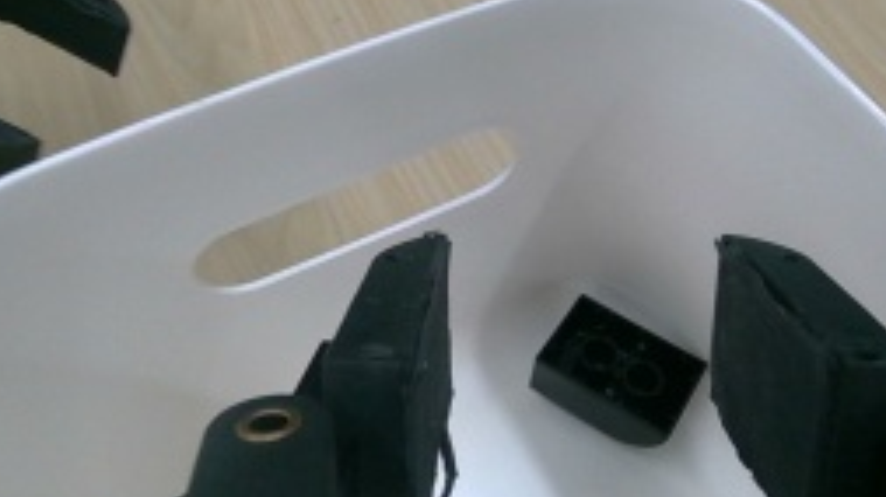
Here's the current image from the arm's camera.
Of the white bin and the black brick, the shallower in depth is the white bin.
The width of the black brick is 46 mm.
